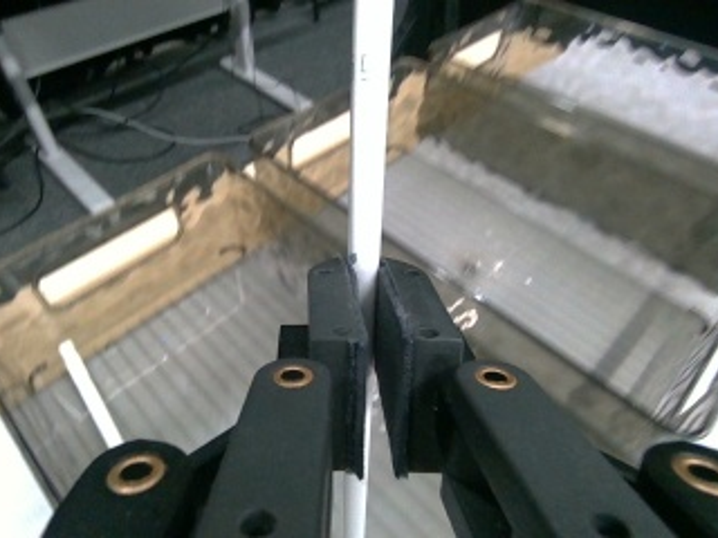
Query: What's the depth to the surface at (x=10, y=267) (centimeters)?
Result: It's roughly 21.7 cm from the lens.
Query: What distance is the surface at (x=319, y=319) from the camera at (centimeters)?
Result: 8.2 cm.
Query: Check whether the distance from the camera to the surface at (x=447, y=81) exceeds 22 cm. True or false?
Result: True
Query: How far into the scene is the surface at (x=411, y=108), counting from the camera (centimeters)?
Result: About 38.8 cm from the camera.
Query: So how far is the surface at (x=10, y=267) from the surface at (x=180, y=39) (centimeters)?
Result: Around 198.3 cm, point to point.
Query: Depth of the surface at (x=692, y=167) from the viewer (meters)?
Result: About 0.300 m.
